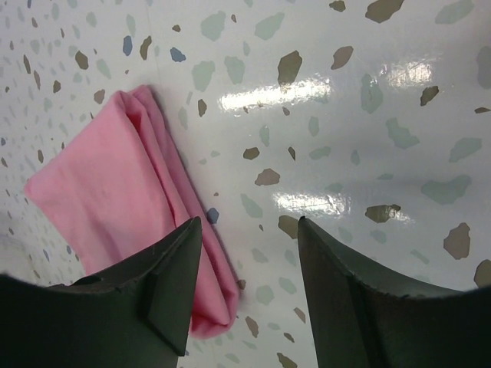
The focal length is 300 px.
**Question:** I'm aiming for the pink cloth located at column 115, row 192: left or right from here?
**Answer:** left

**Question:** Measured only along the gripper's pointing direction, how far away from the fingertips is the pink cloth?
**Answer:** 0.082 m

